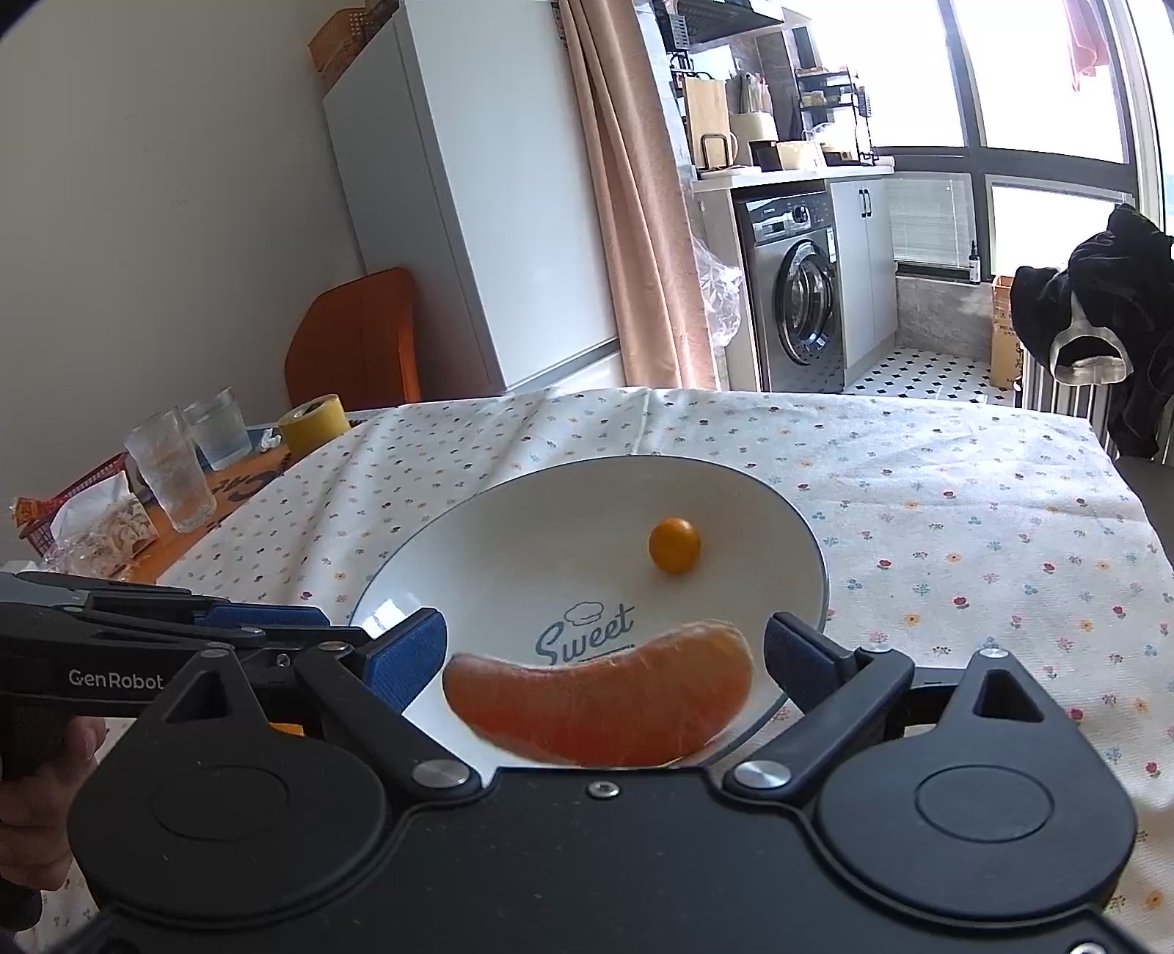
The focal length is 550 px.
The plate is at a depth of 30 cm.
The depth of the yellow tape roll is 54 cm.
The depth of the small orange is 25 cm.
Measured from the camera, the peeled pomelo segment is 12 cm away.
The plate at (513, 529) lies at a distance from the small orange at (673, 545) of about 9 cm.
